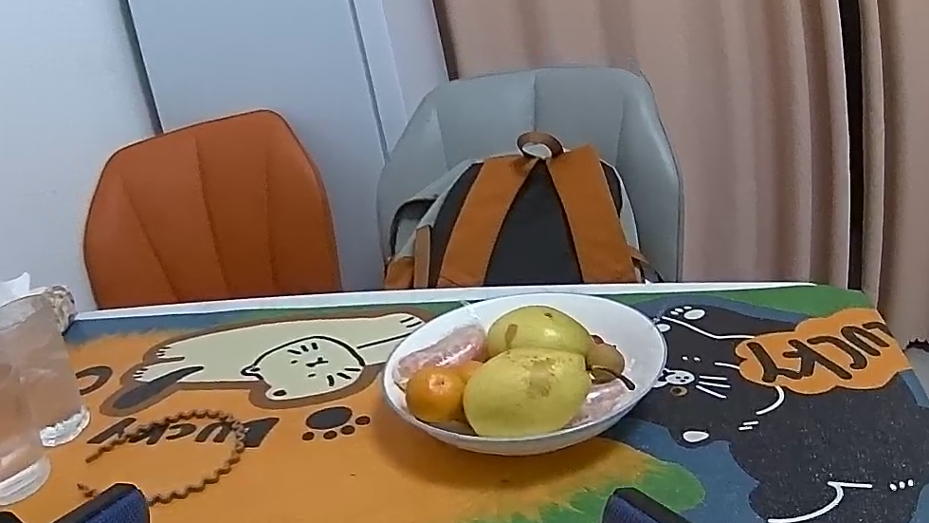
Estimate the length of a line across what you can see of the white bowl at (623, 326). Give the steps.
True span ~ 19.9 cm
Opposite edges: (383, 373), (658, 373)
Span in the image = 658 - 383 = 275 px
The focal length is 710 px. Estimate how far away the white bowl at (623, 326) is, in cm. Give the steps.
Distance = focal length * true span / span in the image = 710 * 19.9 / 275 = 51.4 cm
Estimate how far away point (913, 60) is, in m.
1.193
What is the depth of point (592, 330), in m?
0.542
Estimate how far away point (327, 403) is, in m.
0.580
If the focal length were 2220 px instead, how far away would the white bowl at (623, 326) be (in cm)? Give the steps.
Distance = focal length * true span / span in the image = 2220 * 19.9 / 275 = 160.6 cm
